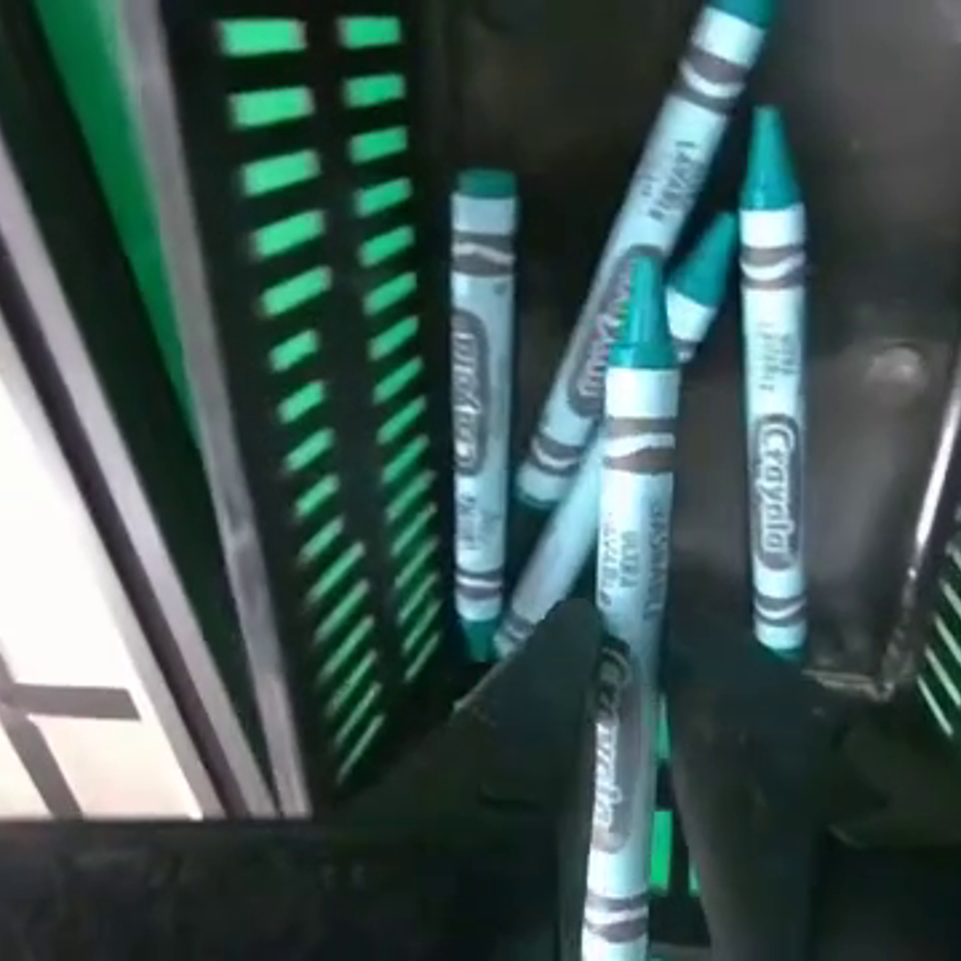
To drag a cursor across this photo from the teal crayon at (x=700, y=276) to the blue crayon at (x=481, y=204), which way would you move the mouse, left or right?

left

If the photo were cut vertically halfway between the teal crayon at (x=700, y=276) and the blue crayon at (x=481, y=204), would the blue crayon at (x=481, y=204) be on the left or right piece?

left

